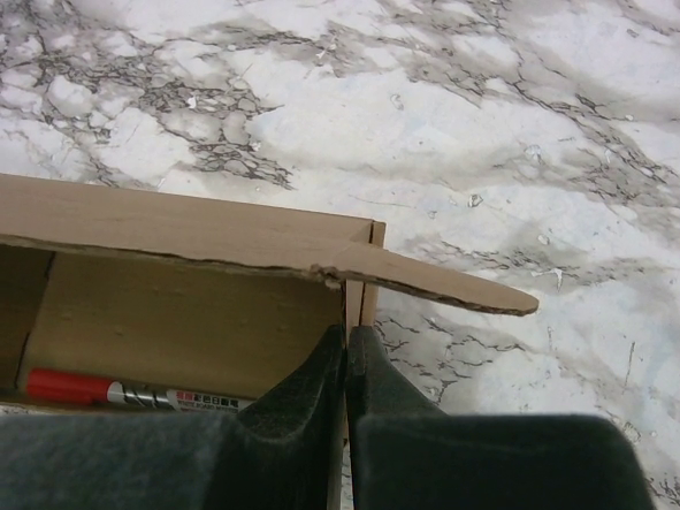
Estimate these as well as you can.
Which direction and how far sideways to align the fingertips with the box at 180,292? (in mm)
Left: 83 mm.
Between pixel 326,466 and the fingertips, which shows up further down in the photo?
Pixel 326,466.
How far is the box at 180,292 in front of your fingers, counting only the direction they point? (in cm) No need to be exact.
5 cm.
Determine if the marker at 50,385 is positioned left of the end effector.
Yes.
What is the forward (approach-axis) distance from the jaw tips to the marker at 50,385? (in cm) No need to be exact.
1 cm.
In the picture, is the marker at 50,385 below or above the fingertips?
Below.
